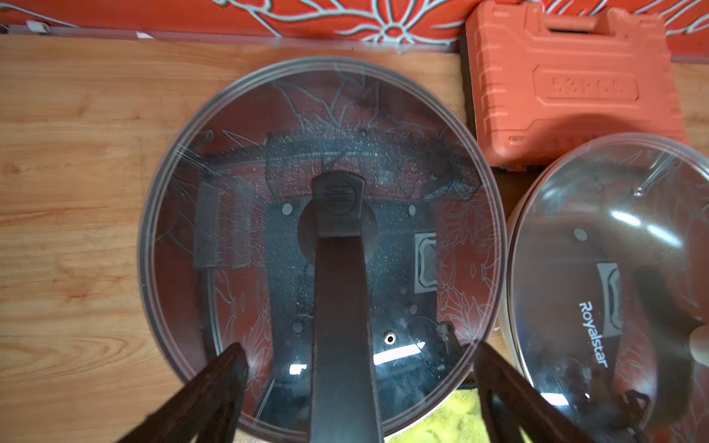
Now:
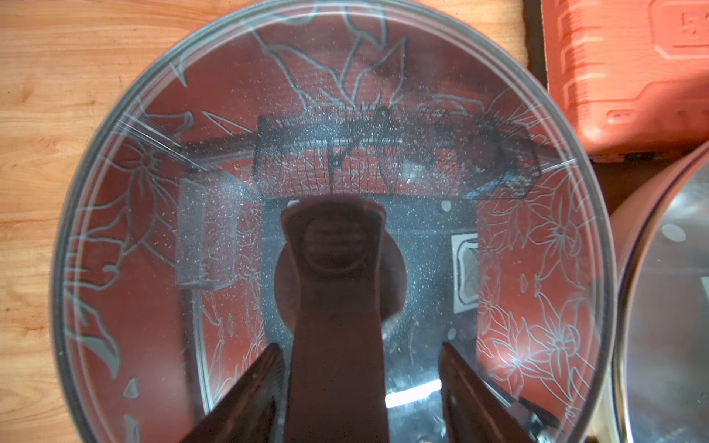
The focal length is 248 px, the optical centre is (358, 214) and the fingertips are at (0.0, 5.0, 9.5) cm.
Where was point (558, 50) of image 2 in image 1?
[480, 97]
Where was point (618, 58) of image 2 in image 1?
[515, 103]
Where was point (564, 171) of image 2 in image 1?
[481, 177]
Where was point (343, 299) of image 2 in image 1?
[343, 229]
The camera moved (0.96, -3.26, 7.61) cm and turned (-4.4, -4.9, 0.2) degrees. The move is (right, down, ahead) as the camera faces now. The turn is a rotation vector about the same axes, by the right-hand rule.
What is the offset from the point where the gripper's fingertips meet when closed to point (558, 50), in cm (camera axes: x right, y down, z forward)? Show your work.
In image 1: (480, 97)
Lens distortion: small
Without the rotation = (480, 97) rotated by (4.4, 4.9, -0.2) degrees = (513, 66)
Parallax in x = 513 - 558 = -45 px
Pixels from centre = 513 - 358 = 155 px
Depth = (focal length * move right - pixels from centre * move ahead) / parallax = (248 * 0.96 - 155 * 7.61) / (-45) = (238.08 - 1179.55) / (-45) = -941.47 / (-45) = 20.9 cm
Right of the camera ~ 16.9 cm
Down from the camera ~ -13.0 cm
Offset = (right, down, depth) - fingertips = (16.9, -13.0, 20.9) - (0.0, 5.0, 9.5) = (16.9, -18.0, 11.4) cm
Would the fingertips close on that exact spot? no
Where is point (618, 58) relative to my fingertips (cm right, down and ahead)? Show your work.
In image 1: (515, 103)
Lens distortion: small
Without the rotation = (515, 103) rotated by (4.4, 4.9, -0.2) degrees = (553, 71)
Parallax in x = 553 - 618 = -65 px
Pixels from centre = 553 - 358 = 195 px
Depth = (focal length * move right - pixels from centre * move ahead) / parallax = (248 * 0.96 - 195 * 7.61) / (-65) = (238.08 - 1483.95) / (-65) = -1245.87 / (-65) = 19.2 cm
Right of the camera ~ 20.2 cm
Down from the camera ~ -11.4 cm
Offset = (right, down, depth) - fingertips = (20.2, -11.4, 19.2) - (0.0, 5.0, 9.5) = (20.2, -16.4, 9.7) cm
Would the fingertips close on that exact spot? no
